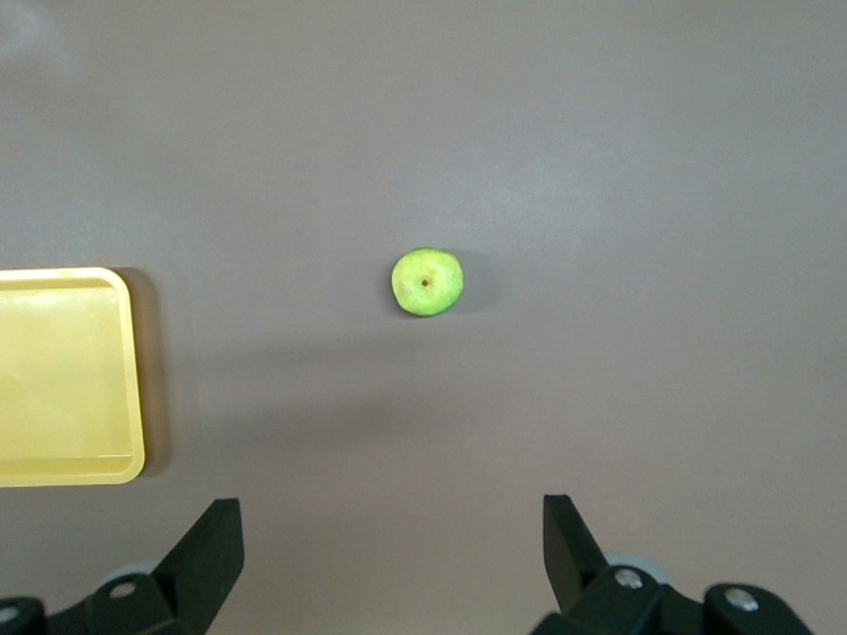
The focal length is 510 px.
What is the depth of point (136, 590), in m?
0.10
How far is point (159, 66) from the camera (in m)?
0.59
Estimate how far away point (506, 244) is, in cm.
60.2
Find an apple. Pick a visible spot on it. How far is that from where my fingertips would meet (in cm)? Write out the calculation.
Where the fingertips would meet: at (392, 506), depth ≈ 16.4 cm
Apple: at (428, 278), depth ≈ 55.0 cm
Ahead = object depth - fingertip depth = 55.0 - 16.4 = 38.6 cm
Right of the fingertips ≈ 1.2 cm
Down from the fingertips ≈ -10.4 cm
Straight-line distance = √(ahead² + right² + down²) = √(38.6² + 1.2² + (-10.4)²) = 40.0 cm
